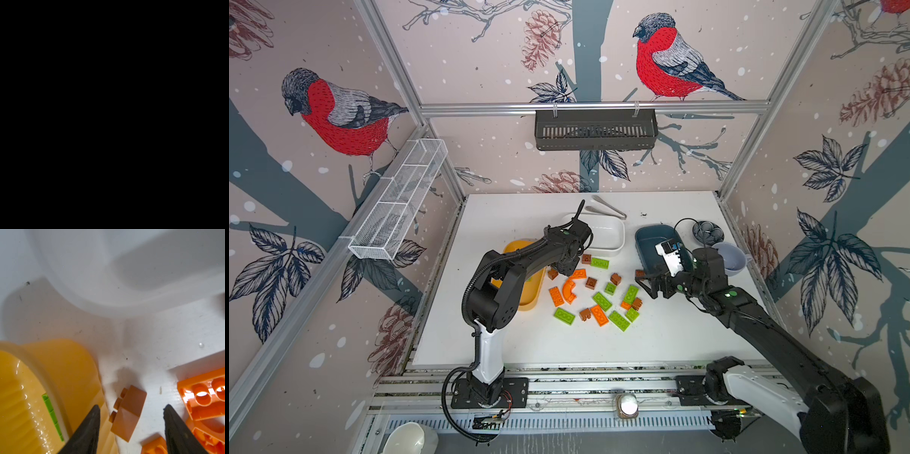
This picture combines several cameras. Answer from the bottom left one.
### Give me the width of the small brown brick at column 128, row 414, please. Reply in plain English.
Side to side, the width of the small brown brick at column 128, row 414 is about 2.5 cm.

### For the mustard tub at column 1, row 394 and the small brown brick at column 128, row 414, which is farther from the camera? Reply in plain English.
Of the pair the mustard tub at column 1, row 394 and the small brown brick at column 128, row 414, the one farther out is the mustard tub.

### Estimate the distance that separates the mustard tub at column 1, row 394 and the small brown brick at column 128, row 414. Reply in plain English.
The straight-line distance between the mustard tub at column 1, row 394 and the small brown brick at column 128, row 414 is 18.7 cm.

